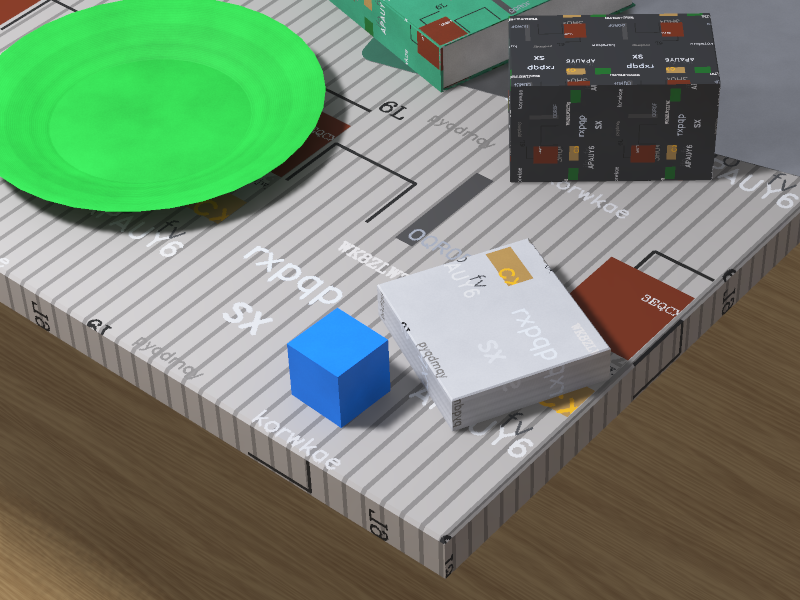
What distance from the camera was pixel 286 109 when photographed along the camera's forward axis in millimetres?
1261

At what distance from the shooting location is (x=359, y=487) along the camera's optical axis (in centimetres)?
105.1

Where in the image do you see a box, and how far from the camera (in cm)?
[612,97], 118.0 cm

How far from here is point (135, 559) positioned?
6.280 feet

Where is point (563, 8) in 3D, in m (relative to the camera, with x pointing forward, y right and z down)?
(1.315, 0.102, -0.181)

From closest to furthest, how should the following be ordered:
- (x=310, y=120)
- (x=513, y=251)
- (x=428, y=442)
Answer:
1. (x=428, y=442)
2. (x=513, y=251)
3. (x=310, y=120)

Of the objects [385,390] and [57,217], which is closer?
[385,390]

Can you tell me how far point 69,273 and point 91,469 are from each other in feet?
2.780

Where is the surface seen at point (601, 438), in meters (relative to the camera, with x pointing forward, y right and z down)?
(2.008, 0.191, 0.131)

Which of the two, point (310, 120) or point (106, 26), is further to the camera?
point (106, 26)

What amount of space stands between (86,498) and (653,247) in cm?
92.9

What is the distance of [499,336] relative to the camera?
1.095m

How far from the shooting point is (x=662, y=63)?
1.186m

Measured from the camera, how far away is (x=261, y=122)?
126.2 centimetres

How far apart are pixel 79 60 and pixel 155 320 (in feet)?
0.784

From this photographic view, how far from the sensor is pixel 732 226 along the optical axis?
118.9cm

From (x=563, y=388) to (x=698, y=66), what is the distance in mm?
215

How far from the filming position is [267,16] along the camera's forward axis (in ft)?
4.332
